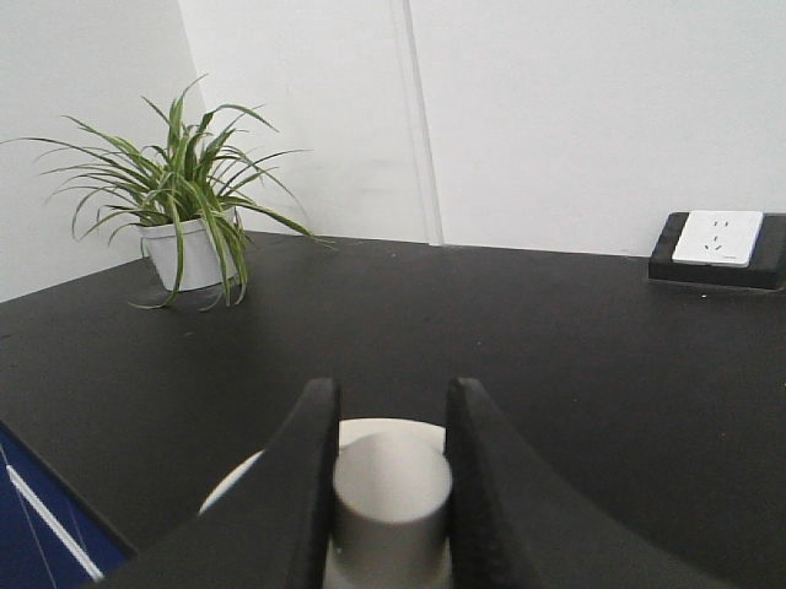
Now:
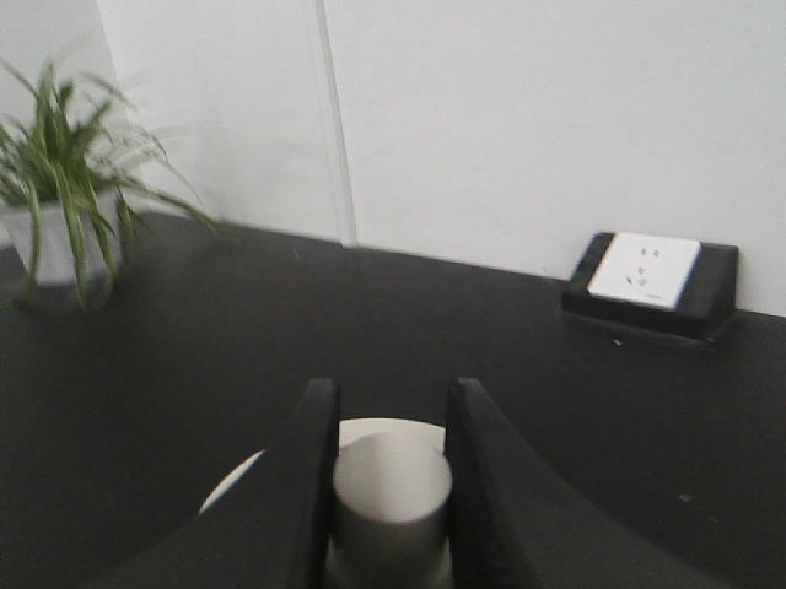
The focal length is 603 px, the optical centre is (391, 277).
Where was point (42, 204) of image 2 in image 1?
[181, 218]
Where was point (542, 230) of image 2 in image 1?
[620, 215]
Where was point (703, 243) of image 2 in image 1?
[765, 213]
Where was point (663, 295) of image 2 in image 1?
[737, 255]
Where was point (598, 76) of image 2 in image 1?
[668, 83]
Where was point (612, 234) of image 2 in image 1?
[686, 213]
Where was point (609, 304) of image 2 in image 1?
[691, 268]
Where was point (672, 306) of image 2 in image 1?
[746, 263]
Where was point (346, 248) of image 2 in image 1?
[434, 246]
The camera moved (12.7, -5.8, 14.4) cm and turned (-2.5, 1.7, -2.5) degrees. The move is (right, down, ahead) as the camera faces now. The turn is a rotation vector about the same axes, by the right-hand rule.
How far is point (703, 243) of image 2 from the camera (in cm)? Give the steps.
In image 1: (765, 213)
Lens distortion: small
Corrected for the turn = (765, 213) rotated by (2.5, -1.7, 2.5) degrees = (745, 203)
Parallax in x = 745 - 703 = 42 px
Pixels from centre = 745 - 391 = 354 px
Depth = (focal length × move right - pixels from centre × move ahead) / parallax = (603 × 12.7 - 354 × 14.4) / 42 = (7658.1 - 5097.6) / 42 = 2560.5 / 42 = 61.0 cm
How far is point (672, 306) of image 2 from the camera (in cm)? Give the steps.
In image 1: (746, 263)
Lens distortion: small
Corrected for the turn = (746, 263) rotated by (2.5, -1.7, 2.5) degrees = (724, 252)
Parallax in y = 252 - 306 = -54 px
Pixels from centre = 252 - 277 = -25 px
Depth = (focal length × move down - pixels from centre × move ahead) / parallax = (603 × (-5.8) - (-25) × 14.4) / (-54) = (-3497.4 - (-360)) / (-54) = -3137.4 / (-54) = 58.1 cm
